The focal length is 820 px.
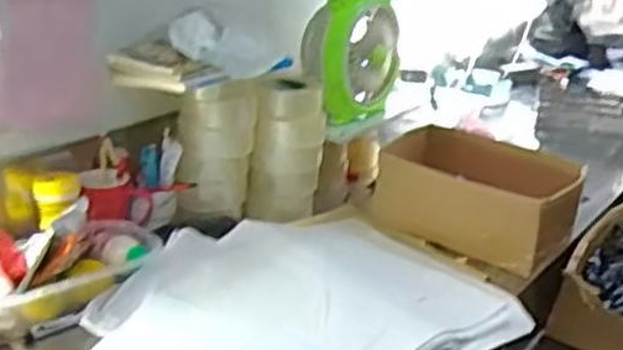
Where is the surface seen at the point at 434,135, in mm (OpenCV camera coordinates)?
(222, -71, 1481)

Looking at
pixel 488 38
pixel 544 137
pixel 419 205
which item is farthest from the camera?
pixel 488 38

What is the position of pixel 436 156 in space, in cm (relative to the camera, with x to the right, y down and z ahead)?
(22.6, -3.3, 147.4)

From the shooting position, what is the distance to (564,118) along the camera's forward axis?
6.686ft

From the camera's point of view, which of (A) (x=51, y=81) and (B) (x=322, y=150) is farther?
(B) (x=322, y=150)

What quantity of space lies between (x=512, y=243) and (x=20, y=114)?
29.05 inches

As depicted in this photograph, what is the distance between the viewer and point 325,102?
1.39 metres

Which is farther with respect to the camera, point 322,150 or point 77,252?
point 322,150

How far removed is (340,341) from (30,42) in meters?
0.58

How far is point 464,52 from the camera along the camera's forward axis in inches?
89.36

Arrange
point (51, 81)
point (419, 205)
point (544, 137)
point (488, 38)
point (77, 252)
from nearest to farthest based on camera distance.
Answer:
point (77, 252) < point (51, 81) < point (419, 205) < point (544, 137) < point (488, 38)

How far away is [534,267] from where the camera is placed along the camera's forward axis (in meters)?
1.24

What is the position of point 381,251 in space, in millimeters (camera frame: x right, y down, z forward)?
(102, 112, 1189)

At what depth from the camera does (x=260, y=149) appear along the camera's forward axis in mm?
1329

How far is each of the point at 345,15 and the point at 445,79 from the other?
801 mm

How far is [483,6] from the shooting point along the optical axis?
2300 mm

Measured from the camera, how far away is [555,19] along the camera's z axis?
8.291ft

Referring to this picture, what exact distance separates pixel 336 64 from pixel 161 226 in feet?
1.37

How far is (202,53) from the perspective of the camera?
3.861 feet

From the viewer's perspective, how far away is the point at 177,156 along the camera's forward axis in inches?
49.81

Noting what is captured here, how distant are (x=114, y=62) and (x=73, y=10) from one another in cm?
9.3

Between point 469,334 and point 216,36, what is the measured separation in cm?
55.3

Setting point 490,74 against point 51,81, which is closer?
point 51,81
